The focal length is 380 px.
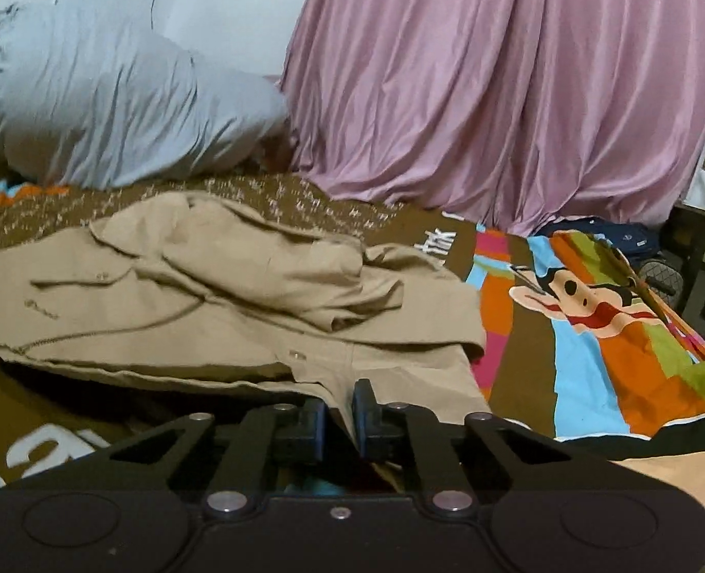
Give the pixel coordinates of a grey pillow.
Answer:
(105, 108)

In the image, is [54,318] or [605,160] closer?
[54,318]

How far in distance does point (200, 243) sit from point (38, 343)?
9.44 inches

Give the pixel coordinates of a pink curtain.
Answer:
(516,77)

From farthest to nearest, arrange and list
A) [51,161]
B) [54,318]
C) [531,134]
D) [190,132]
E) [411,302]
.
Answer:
[531,134] → [190,132] → [51,161] → [411,302] → [54,318]

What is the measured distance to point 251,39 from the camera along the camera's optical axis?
1403mm

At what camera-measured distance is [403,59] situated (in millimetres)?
1061

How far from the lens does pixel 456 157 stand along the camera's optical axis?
120.8 cm

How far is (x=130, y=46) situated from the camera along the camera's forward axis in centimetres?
72.6

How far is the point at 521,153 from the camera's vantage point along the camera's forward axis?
3.940ft

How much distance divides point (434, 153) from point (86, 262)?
1.040 metres

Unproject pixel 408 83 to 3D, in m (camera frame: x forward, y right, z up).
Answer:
(1.070, 0.178, 0.633)

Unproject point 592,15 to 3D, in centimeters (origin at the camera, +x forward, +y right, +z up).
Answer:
(92.9, 88.8, 100.3)

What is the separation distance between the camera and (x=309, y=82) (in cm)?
130.3

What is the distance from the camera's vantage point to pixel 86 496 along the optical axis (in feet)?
0.149

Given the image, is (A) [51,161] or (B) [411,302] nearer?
(B) [411,302]

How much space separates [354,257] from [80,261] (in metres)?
0.328

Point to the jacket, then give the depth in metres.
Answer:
(213, 293), 0.364 metres

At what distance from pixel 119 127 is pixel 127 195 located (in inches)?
7.40

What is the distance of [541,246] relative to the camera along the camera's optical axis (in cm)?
95.4
